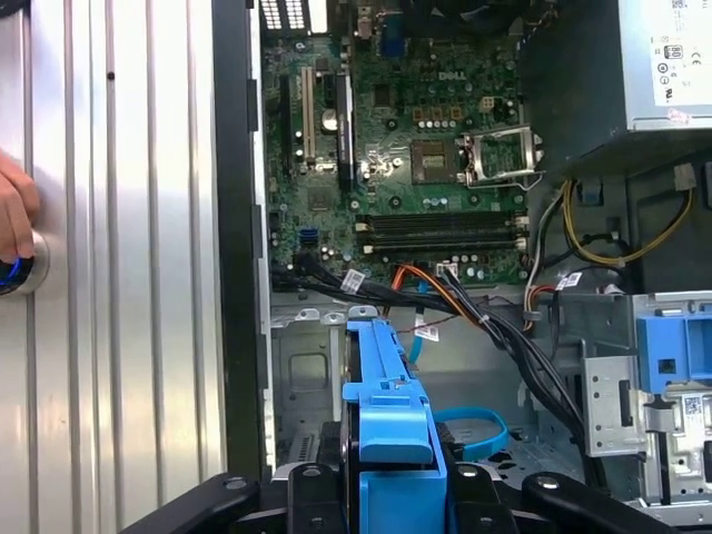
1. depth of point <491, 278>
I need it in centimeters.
Approximately 41.7 centimeters
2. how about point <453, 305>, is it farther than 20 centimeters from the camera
Yes
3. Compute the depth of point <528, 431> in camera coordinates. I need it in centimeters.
Approximately 42.2 centimeters
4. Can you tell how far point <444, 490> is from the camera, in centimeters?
Approximately 10.3 centimeters
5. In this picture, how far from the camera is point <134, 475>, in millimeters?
Approximately 413 millimeters
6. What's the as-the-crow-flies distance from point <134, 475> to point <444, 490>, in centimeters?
Approximately 41.0 centimeters
